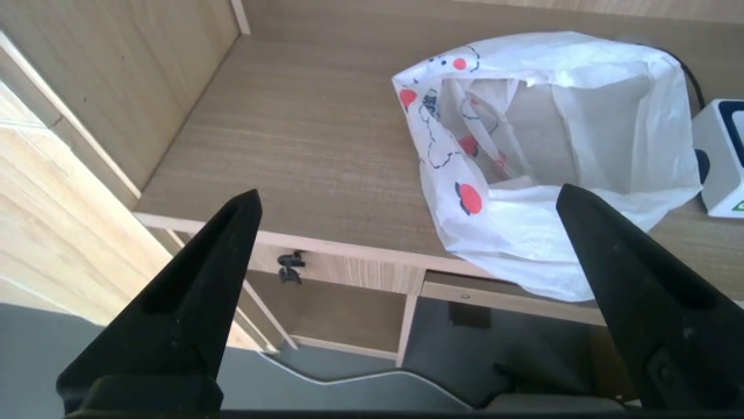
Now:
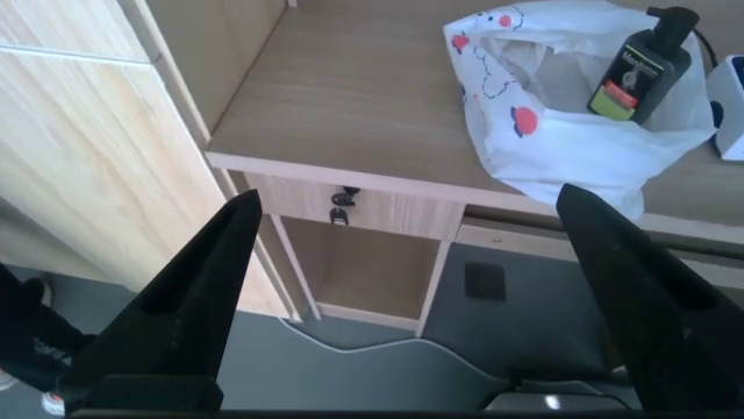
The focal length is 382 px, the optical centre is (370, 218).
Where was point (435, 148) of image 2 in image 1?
[389, 206]
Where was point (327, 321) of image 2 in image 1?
[305, 351]
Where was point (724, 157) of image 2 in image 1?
[711, 214]
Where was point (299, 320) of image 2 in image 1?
[275, 351]
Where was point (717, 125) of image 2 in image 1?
[702, 180]
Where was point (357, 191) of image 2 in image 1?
[306, 253]
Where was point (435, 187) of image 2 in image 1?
[387, 254]
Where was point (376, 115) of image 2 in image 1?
[326, 166]
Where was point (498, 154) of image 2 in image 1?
[450, 225]
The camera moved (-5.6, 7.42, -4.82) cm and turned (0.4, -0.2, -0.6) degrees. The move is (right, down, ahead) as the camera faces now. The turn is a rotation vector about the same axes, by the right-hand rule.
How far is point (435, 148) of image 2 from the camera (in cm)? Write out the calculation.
In image 1: (389, 206)
Lens distortion: small
Corrected for the turn = (389, 206) rotated by (-0.4, 0.2, 0.6) degrees = (390, 209)
Parallax in y = 209 - 148 = 61 px
Pixels from centre = 209 - 218 = -9 px
Depth = (focal length × move down - pixels from centre × move ahead) / parallax = (382 × 7.42 - (-9) × (-4.82)) / 61 = (2834.44 - 43.38) / 61 = 2791.06 / 61 = 45.8 cm
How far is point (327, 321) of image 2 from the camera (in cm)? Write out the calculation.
In image 1: (305, 351)
Lens distortion: small
Corrected for the turn = (305, 351) rotated by (-0.4, 0.2, 0.6) degrees = (305, 353)
Parallax in y = 353 - 321 = 32 px
Pixels from centre = 353 - 218 = 135 px
Depth = (focal length × move down - pixels from centre × move ahead) / parallax = (382 × 7.42 - 135 × (-4.82)) / 32 = (2834.44 - (-650.7)) / 32 = 3485.14 / 32 = 108.9 cm
